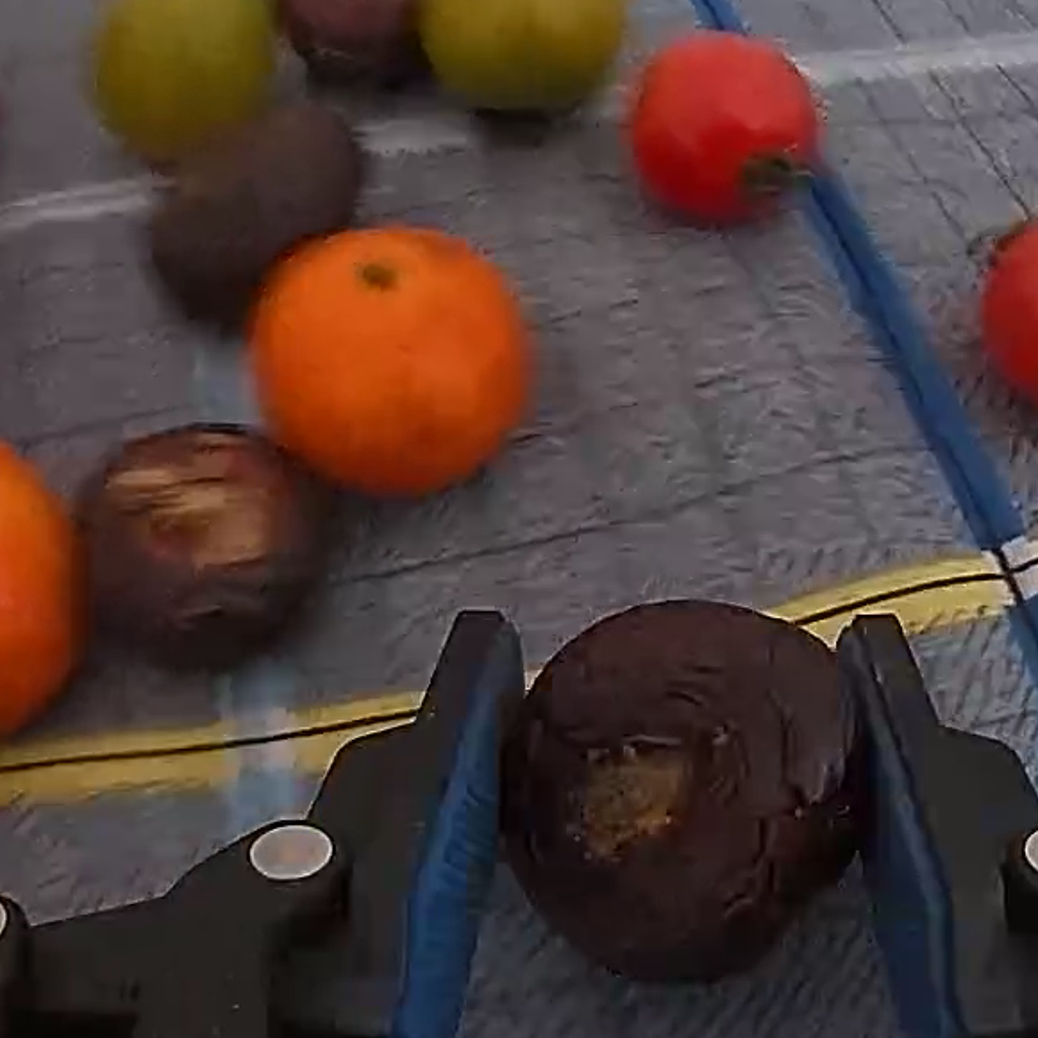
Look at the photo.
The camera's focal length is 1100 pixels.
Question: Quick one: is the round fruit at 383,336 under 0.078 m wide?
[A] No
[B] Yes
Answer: B

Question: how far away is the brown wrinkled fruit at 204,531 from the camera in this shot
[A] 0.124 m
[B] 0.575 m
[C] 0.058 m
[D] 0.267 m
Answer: A

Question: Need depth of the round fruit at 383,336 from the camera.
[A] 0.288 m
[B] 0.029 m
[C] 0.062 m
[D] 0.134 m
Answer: D

